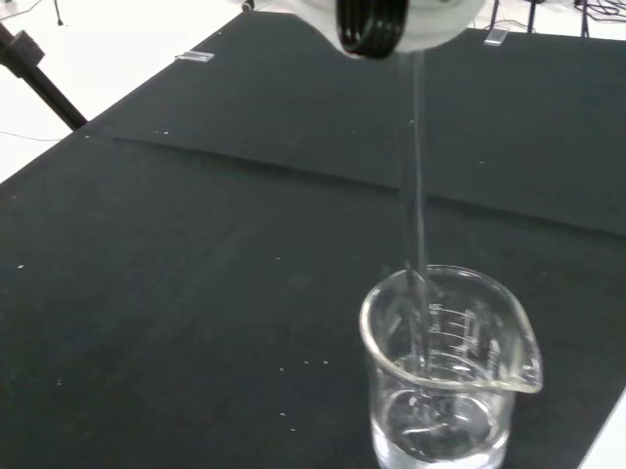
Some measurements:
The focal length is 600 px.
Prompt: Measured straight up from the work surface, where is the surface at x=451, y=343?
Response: approximately 50 mm

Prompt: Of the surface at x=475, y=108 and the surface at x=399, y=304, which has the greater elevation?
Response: the surface at x=399, y=304

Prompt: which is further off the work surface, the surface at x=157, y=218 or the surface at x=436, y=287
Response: the surface at x=436, y=287

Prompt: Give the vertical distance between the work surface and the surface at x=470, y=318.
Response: approximately 70 mm

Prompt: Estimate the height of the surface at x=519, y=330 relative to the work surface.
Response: approximately 89 mm

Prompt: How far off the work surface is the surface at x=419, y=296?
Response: approximately 80 mm

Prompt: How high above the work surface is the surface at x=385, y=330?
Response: approximately 75 mm

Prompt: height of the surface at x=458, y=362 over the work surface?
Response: approximately 39 mm

